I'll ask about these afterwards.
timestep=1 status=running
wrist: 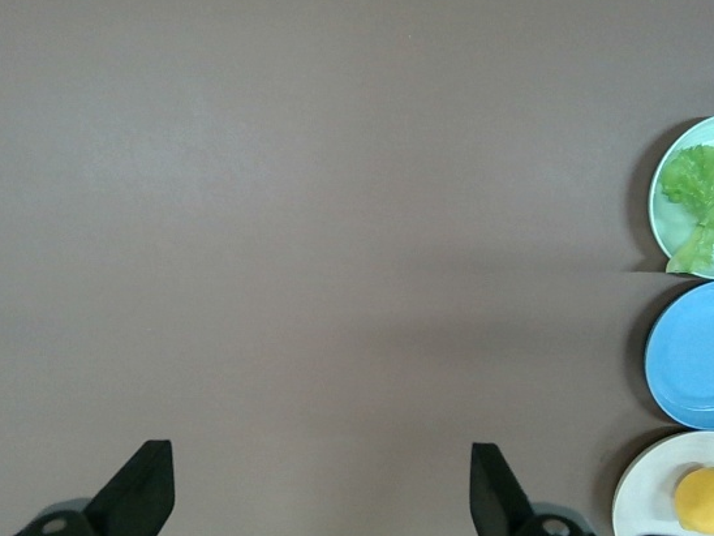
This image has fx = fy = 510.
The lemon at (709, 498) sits 64 centimetres from the camera.
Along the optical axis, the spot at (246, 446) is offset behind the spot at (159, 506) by 51 centimetres.
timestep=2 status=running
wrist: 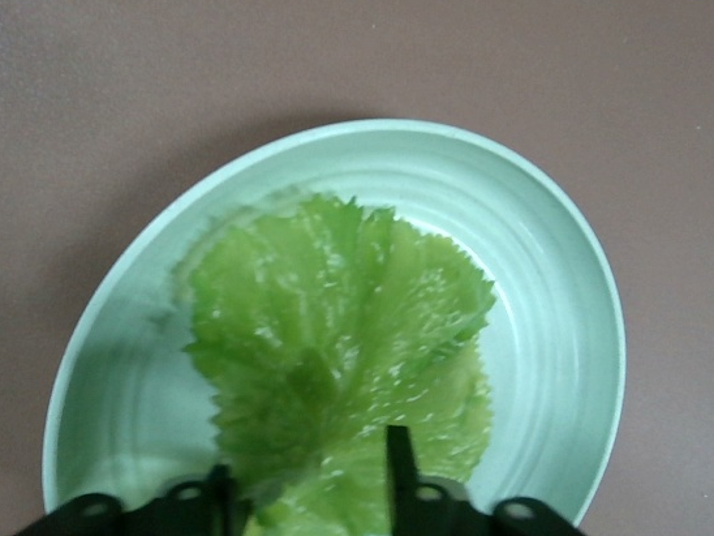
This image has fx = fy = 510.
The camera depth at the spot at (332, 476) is 15 centimetres.
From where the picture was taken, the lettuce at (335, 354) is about 15 centimetres away.
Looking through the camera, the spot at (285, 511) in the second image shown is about 14 centimetres away.
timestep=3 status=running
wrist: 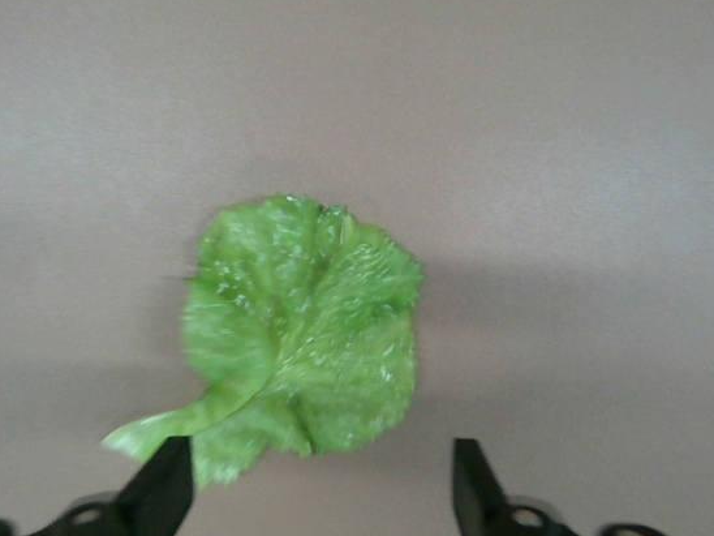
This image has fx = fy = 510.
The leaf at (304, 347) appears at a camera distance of 24 centimetres.
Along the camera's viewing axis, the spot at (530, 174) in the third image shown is 26 centimetres out.
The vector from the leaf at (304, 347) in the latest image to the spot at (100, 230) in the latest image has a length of 11 centimetres.
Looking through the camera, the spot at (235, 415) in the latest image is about 24 centimetres away.
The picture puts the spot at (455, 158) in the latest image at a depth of 25 centimetres.
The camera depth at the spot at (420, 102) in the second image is 18 centimetres.
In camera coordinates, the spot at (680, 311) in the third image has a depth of 28 centimetres.
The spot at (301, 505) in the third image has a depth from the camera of 26 centimetres.
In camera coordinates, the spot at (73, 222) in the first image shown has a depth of 61 centimetres.
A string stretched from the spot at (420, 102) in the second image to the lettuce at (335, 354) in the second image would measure 9 centimetres.
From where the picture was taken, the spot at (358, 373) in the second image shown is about 15 centimetres away.
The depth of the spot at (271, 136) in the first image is 60 centimetres.
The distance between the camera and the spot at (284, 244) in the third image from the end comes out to 62 centimetres.
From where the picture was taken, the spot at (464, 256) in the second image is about 17 centimetres away.
